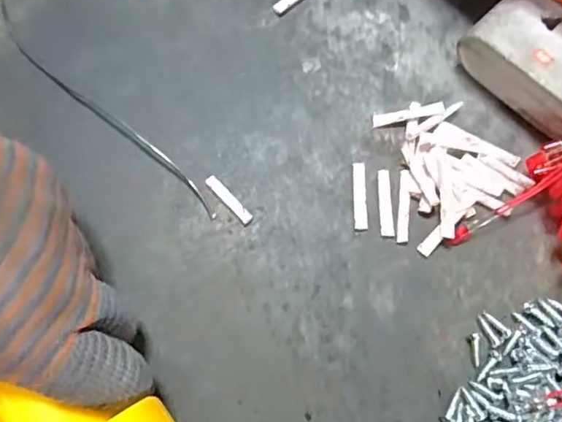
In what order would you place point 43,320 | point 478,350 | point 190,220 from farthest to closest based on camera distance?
point 190,220
point 478,350
point 43,320

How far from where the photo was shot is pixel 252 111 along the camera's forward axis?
251 millimetres

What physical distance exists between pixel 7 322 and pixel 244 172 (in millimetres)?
114

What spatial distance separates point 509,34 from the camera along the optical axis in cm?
23.0

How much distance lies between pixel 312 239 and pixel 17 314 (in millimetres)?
116

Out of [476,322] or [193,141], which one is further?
[193,141]

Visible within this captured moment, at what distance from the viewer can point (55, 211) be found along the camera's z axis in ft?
0.618

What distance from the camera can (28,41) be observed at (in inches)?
10.44

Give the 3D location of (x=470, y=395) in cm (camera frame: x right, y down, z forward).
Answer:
(7.4, 7.2, 21.2)

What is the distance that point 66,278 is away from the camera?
0.179 metres

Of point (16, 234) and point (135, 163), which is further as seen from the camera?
point (135, 163)

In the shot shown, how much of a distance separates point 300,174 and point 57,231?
102mm

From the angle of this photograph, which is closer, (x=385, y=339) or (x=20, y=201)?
(x=20, y=201)

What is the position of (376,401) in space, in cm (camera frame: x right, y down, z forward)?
(3.8, 7.6, 21.7)

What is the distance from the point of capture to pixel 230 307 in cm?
23.1

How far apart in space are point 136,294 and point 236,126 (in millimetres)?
83

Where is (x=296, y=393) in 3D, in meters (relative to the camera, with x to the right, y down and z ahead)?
(0.006, 0.073, 0.220)

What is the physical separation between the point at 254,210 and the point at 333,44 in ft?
0.283

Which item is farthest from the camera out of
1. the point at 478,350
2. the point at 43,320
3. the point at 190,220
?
the point at 190,220

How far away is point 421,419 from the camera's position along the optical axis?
21.4 cm

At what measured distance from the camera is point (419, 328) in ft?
0.736

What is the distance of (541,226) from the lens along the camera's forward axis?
0.768ft

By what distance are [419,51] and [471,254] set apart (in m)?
0.096
